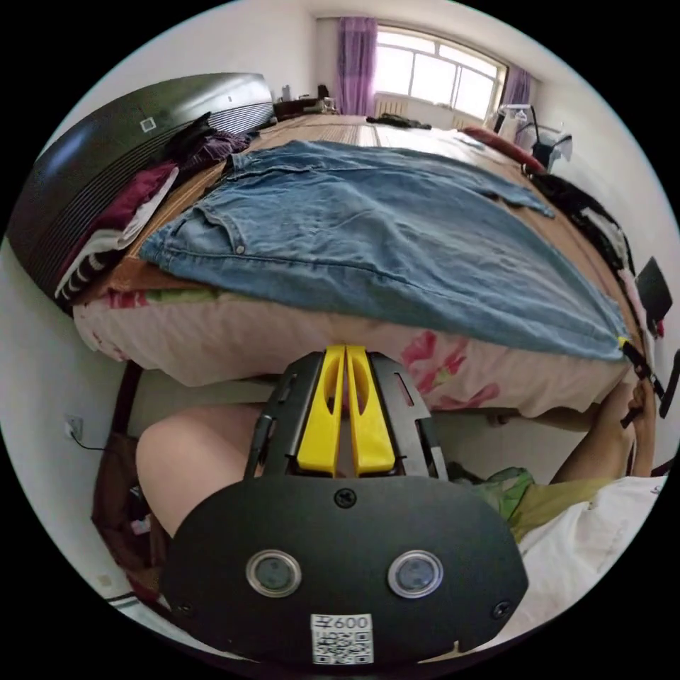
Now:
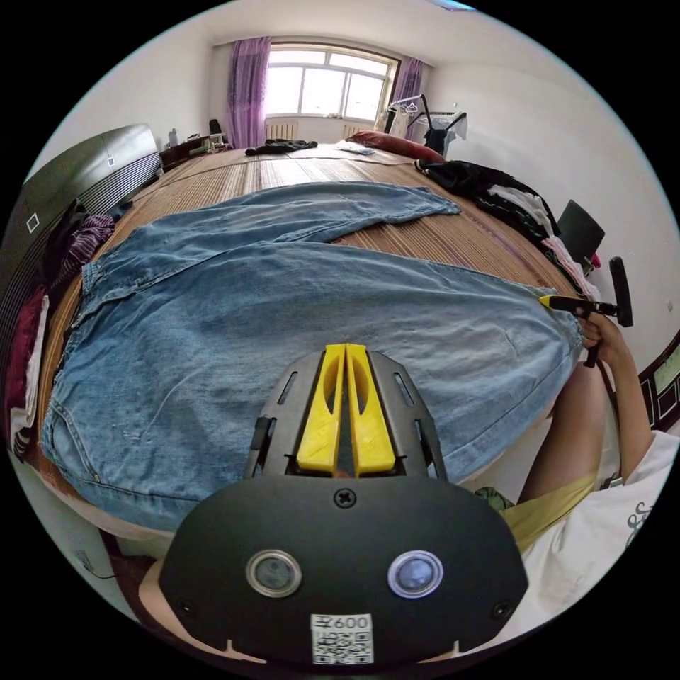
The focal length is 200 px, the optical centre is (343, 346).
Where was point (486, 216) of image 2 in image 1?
[575, 229]
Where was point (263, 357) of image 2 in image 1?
[426, 223]
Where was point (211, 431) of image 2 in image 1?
[394, 237]
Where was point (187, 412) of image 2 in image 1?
[374, 224]
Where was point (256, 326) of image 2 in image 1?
[420, 209]
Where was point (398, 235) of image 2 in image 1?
[506, 208]
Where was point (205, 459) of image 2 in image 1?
[384, 250]
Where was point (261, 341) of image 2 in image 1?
[424, 217]
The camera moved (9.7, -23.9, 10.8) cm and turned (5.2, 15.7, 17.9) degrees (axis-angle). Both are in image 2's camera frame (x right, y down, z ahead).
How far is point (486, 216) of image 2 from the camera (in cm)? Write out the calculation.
Same point in image 1: (575, 229)
Lens distortion: too large to triangulate
Estimated depth ≈ 75.3 cm
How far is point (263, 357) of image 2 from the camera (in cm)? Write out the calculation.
Same point in image 1: (426, 223)
Lens distortion: too large to triangulate
Estimated depth ≈ 25.4 cm
